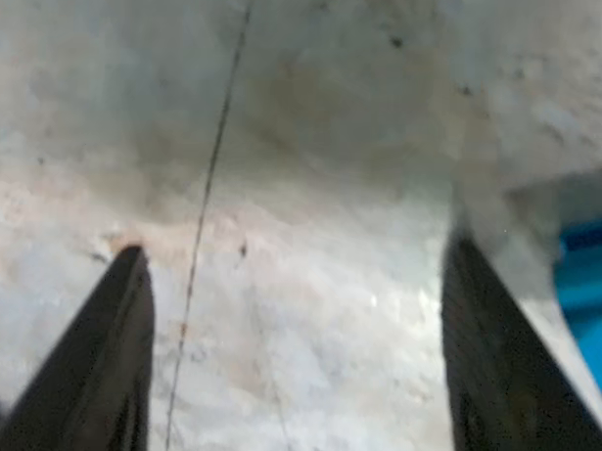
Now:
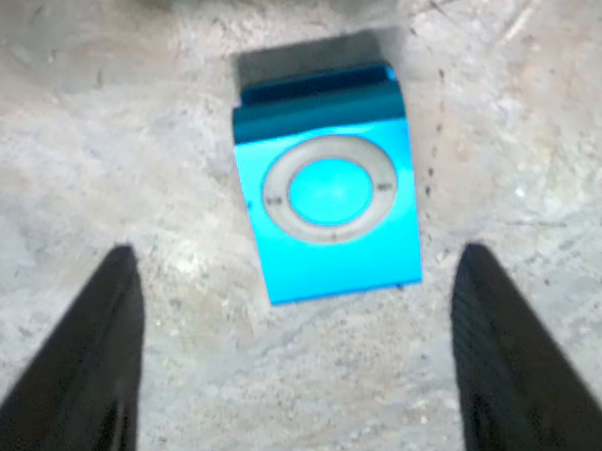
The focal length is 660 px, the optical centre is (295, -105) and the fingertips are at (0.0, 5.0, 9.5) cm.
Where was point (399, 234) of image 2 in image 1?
out of view
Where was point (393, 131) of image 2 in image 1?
out of view
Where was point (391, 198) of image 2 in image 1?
out of view
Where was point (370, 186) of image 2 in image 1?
out of view
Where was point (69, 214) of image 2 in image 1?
[366, 338]
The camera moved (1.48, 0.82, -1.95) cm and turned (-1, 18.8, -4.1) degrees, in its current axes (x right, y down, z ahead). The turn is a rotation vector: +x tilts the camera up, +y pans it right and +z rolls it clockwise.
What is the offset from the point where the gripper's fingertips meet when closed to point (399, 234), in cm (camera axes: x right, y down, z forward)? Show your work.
Same point in image 1: out of view, so can't triangulate
Depth by eye: about 11.5 cm
Right of the camera: about 1.8 cm
Down from the camera: about 5.5 cm
From the fingertips = (right, down, depth) - fingertips = (1.8, 5.5, 11.5) - (0.0, 5.0, 9.5) = (1.8, 0.5, 2.0) cm
Between the fingers? no
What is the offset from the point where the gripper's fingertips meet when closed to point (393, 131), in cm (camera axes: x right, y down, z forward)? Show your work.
Same point in image 1: out of view, so can't triangulate
Depth by eye: about 10.7 cm
Right of the camera: about 1.6 cm
Down from the camera: about 3.6 cm
From the fingertips = (right, down, depth) - fingertips = (1.6, 3.6, 10.7) - (0.0, 5.0, 9.5) = (1.6, -1.4, 1.2) cm
Between the fingers? no
